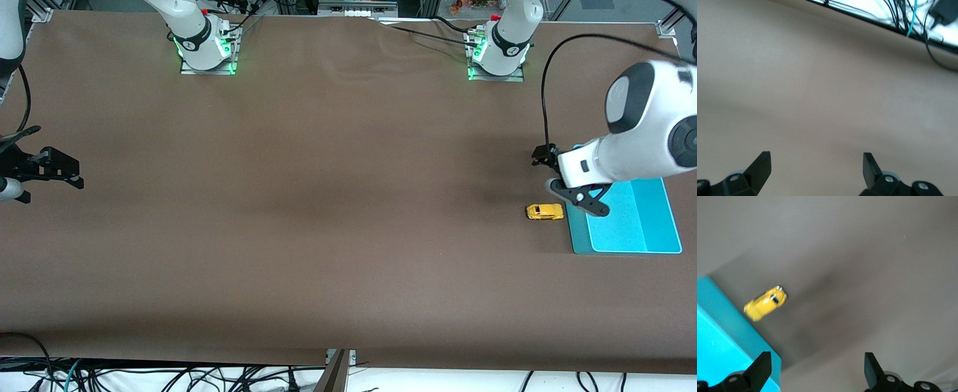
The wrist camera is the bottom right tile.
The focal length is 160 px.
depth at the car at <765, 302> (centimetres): 37
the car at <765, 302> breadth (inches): 2
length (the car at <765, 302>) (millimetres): 111
